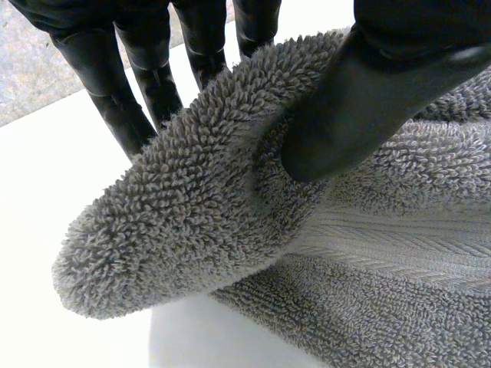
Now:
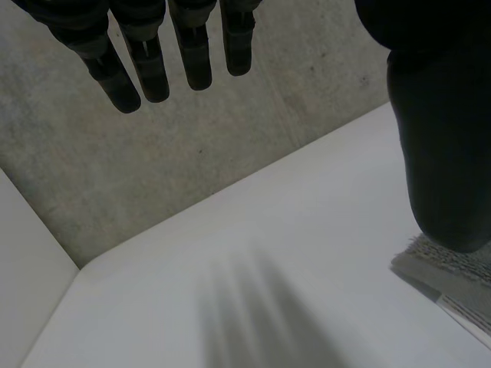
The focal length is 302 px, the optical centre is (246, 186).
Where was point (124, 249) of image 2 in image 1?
out of view
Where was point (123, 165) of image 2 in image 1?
out of view
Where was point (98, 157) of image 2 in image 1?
out of view
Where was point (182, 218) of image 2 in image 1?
[33, 120]
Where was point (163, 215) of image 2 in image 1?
[10, 116]
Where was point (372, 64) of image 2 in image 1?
out of view
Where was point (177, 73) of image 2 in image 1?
out of view
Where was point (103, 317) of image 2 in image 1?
out of view
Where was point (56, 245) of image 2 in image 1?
out of view
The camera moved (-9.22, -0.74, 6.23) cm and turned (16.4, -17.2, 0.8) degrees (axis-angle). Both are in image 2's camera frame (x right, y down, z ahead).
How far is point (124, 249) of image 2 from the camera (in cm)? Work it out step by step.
Same point in image 1: out of view, so can't triangulate
Depth by eye ≈ 63.0 cm
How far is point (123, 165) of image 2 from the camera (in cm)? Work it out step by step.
Same point in image 1: out of view, so can't triangulate
Depth by eye ≈ 63.5 cm
